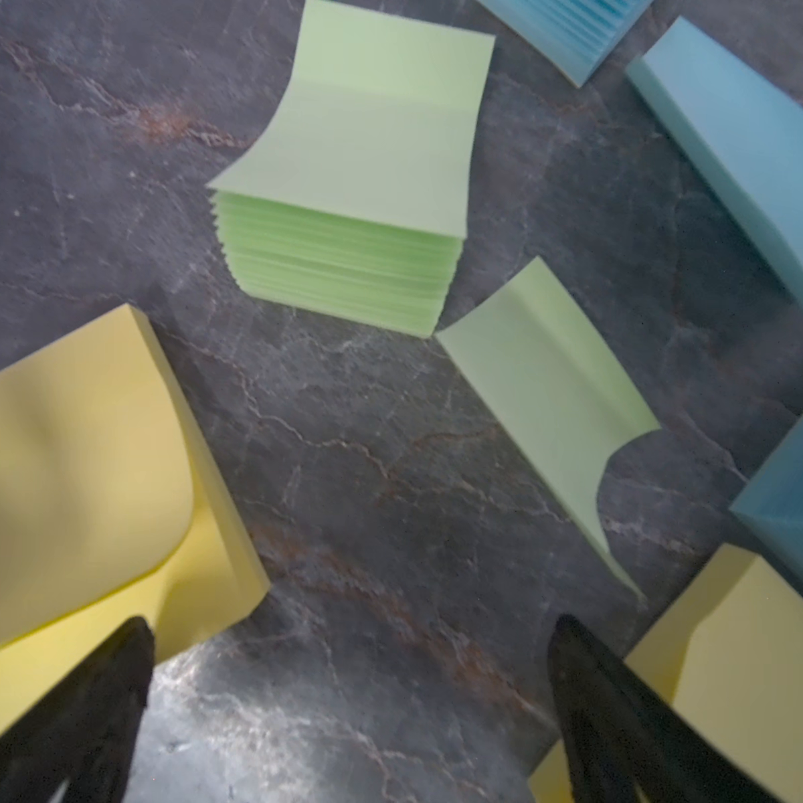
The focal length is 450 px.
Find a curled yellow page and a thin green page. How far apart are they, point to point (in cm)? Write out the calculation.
Curled yellow page: pixel (28, 489), depth ≈ 11.5 cm
Thin green page: pixel (528, 349), depth ≈ 12.2 cm
Gap in the image plane ≈ 13.5 cm
Depth gap = 12.2 − 11.5 = 0.7 cm
Straight-line distance = √(gap in the image plane² + depth gap²) = √(13.5² + 0.7²) = 13.5 cm
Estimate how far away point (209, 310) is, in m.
0.12
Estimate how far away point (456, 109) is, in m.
0.12
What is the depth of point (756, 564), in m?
0.11
